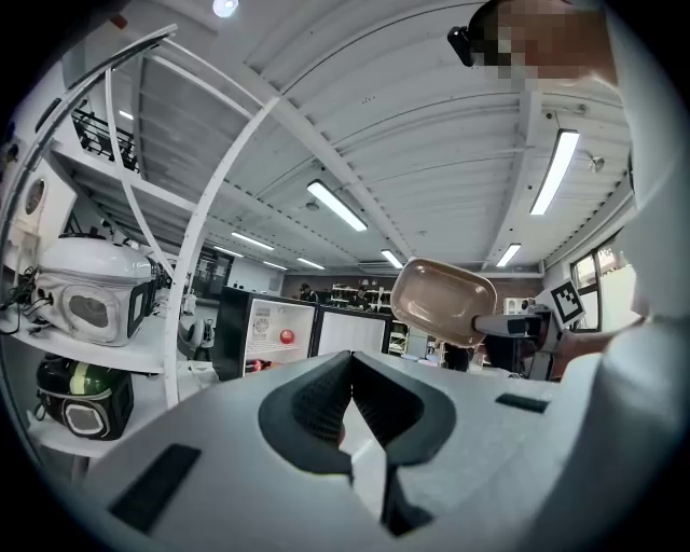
what depth is point (446, 325) at Answer: From the viewpoint of this photo, point (446, 325) is 0.8ft away.
checking depth order, point (314, 250) or point (470, 290) nearer the camera? Answer: Between point (314, 250) and point (470, 290), the one closer to the camera is point (470, 290).
What is the depth value of point (443, 180)? Answer: In this image, the depth of point (443, 180) is roughly 5.5ft.
Point (319, 291): less than 8ft from camera? Write 1 for yes and 0 for no. Answer: 0
Point (248, 279): less than 30ft from camera? Write 1 for yes and 0 for no. Answer: 1
